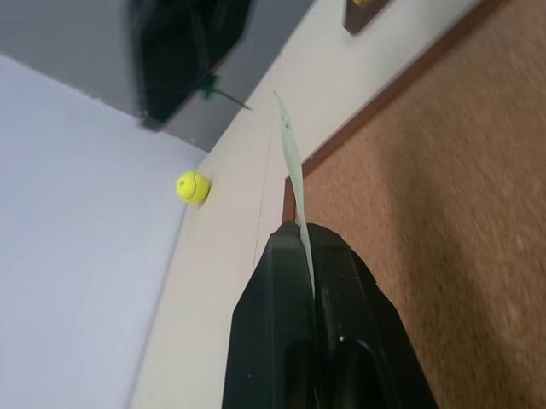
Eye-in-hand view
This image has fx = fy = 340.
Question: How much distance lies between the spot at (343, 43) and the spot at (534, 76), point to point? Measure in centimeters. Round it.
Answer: 26 cm

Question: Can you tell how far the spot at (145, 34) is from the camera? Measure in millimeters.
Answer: 109 mm

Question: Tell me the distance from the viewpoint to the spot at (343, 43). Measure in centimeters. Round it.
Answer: 37 cm

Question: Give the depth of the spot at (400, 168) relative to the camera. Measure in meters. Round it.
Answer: 0.19 m

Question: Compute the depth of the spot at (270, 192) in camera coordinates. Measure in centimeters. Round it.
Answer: 39 cm

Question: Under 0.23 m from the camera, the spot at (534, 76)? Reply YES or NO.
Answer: YES

